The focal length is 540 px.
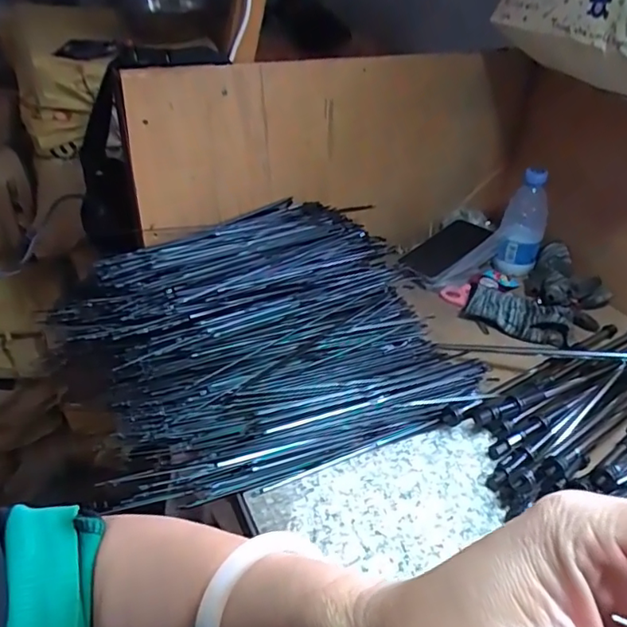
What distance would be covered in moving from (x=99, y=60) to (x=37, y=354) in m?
0.624

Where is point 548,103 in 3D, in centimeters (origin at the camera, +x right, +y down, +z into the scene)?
(36.1, -32.3, 82.1)

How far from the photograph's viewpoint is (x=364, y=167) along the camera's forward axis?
722 millimetres

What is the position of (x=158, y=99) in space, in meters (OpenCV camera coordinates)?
(-0.170, -0.236, 0.588)

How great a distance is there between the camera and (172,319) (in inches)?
22.14

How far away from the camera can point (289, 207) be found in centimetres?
72.8

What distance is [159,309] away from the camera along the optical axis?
0.573 metres

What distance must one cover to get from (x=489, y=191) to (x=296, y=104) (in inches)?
16.31

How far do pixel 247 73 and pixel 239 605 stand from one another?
56.8cm

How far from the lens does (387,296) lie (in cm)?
62.4

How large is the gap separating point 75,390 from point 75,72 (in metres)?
0.707

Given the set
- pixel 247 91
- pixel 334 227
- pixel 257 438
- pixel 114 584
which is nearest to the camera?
pixel 114 584

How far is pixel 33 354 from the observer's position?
117.6 cm

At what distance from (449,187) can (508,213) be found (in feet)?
0.338

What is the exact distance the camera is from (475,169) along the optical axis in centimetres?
85.7

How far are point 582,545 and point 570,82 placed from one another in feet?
2.686

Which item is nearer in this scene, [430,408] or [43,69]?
[430,408]

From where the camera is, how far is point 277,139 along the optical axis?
0.668 metres

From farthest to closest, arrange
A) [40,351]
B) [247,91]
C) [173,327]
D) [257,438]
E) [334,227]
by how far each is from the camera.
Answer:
[40,351] → [334,227] → [247,91] → [173,327] → [257,438]

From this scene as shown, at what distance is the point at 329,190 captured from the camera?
2.410ft

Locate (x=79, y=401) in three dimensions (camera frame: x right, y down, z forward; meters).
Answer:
(-0.572, 0.215, 1.305)

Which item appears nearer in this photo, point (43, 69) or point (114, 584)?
point (114, 584)

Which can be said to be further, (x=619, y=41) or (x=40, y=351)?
(x=40, y=351)
